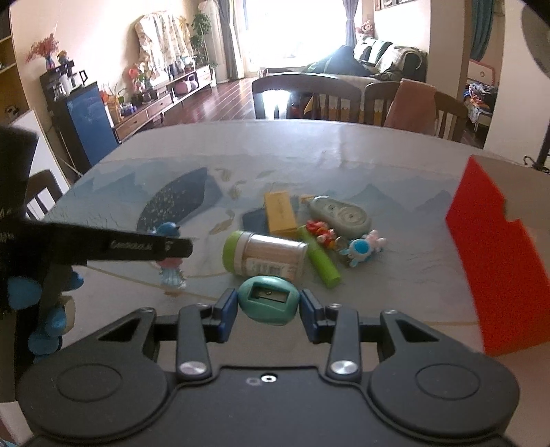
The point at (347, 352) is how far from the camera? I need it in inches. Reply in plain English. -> It's roughly 2.5 inches from the lens.
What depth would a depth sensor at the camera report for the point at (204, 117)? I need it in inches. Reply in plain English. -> Looks like 115.2 inches.
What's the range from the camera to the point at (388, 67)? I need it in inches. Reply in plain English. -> The point at (388, 67) sits about 58.0 inches away.
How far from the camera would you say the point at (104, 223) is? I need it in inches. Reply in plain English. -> 14.4 inches, roughly.
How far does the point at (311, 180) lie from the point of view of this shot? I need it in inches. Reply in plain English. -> It's 15.2 inches away.
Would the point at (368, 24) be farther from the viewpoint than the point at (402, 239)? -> Yes
